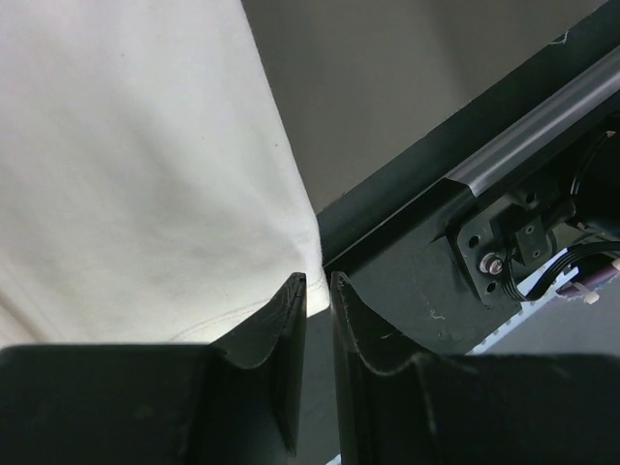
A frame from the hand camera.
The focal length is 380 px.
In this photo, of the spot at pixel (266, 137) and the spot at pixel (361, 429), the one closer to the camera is the spot at pixel (361, 429).
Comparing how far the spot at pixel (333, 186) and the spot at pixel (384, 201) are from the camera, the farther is the spot at pixel (384, 201).
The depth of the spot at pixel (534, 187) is 8.0 inches.
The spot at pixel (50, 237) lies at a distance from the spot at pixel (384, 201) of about 6.0 inches.
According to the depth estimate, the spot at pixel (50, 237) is 5.4 inches from the camera.
